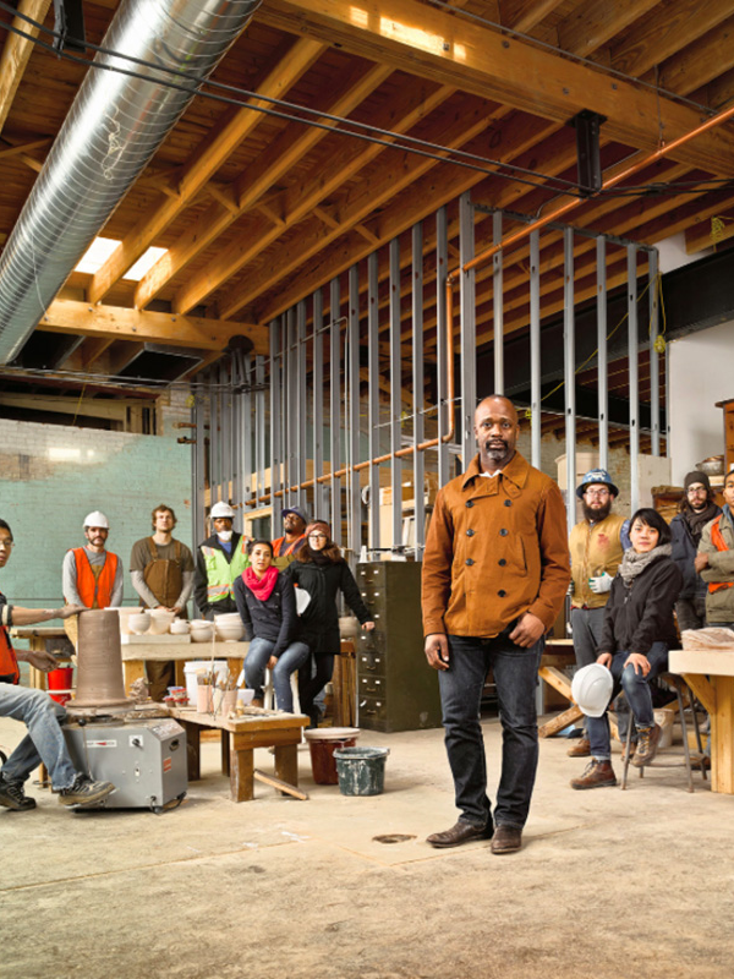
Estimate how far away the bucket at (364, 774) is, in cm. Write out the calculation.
Edge pixels: (332, 754), (388, 753)
Actual span ≈ 27.2 cm
Apparent span = √((388 − 332)² + (754 − 753)²) = 56 px
Focal length ≈ 1020 px
Distance from the camera = focal length × actual span / apparent span = 1020 × 27.2 / 56 = 495.4 cm
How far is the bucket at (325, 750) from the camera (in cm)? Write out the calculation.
Edge pixels: (332, 726), (332, 784)
Actual span ≈ 30.1 cm
Apparent span = 784 − 726 = 58 px
Distance from the camera = focal length × actual span / apparent span = 1020 × 30.1 / 58 = 529.3 cm
